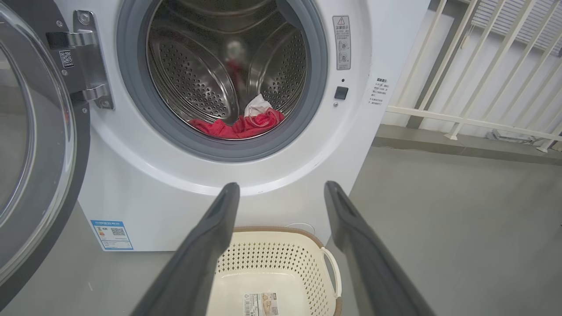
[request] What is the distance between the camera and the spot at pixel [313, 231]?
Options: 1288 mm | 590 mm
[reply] 590 mm
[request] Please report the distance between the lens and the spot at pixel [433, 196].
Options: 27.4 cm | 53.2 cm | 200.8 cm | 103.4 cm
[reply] 103.4 cm
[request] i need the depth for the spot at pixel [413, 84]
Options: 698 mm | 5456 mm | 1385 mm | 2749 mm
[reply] 1385 mm
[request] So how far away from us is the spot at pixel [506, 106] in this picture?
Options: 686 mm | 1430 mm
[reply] 1430 mm
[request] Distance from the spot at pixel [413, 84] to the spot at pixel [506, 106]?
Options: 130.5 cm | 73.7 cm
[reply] 73.7 cm
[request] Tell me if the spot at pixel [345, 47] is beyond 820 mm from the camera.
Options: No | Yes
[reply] No
